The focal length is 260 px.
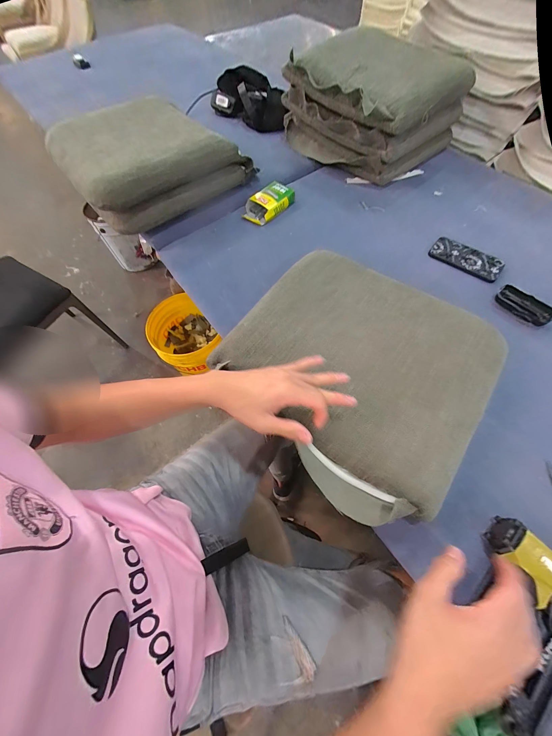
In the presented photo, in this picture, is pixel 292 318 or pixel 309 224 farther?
pixel 309 224

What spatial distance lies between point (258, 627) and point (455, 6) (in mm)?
1443

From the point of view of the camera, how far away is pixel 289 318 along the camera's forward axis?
1.598ft

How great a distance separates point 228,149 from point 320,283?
1.382 feet

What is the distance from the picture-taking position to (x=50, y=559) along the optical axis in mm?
204

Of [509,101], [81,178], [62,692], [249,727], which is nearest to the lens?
[62,692]

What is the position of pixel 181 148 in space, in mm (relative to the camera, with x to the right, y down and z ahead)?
(-205, -475, 564)

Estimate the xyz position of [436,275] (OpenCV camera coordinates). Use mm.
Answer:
(371, -216, 605)

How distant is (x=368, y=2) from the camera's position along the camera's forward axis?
5.227 ft

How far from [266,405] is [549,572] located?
0.426 metres

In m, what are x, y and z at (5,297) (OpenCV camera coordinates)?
(-1.046, -0.273, 1.011)

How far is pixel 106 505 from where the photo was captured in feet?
1.158

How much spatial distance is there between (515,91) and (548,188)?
0.266m

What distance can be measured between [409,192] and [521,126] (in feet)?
1.126

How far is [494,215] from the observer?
2.308 ft

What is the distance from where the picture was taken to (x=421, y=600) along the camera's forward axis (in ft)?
0.858

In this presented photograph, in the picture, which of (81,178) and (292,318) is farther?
(81,178)

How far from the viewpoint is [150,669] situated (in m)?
0.247

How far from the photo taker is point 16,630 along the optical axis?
161mm

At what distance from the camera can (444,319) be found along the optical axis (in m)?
0.476

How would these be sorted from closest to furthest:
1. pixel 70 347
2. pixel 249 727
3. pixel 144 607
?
1. pixel 144 607
2. pixel 249 727
3. pixel 70 347

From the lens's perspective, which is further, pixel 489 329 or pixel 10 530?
pixel 489 329

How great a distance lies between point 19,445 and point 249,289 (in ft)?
1.595
